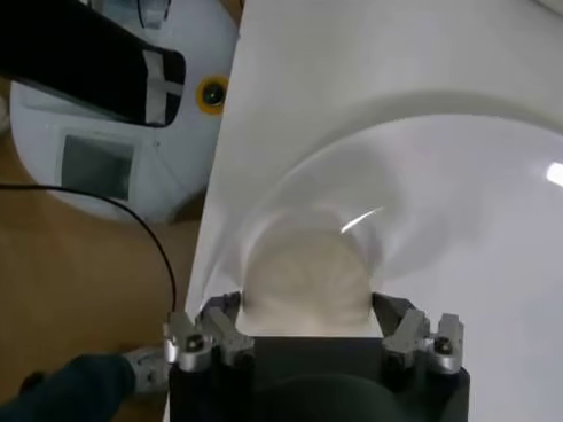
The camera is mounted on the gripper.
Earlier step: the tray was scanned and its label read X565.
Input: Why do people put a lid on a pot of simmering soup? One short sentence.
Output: A lid keeps in heat and steam, so less liquid boils away.
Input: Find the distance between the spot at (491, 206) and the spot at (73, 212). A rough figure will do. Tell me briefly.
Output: Roughly 1156 mm.
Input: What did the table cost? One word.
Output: Unknown
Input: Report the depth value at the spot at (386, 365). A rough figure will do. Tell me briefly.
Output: Approximately 150 mm.
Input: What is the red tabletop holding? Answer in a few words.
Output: The tabletop is white, not red.
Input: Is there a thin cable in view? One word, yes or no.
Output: Yes
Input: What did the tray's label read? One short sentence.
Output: The tray's label read X565.
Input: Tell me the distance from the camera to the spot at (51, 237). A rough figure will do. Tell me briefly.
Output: Somewhere near 1125 mm.
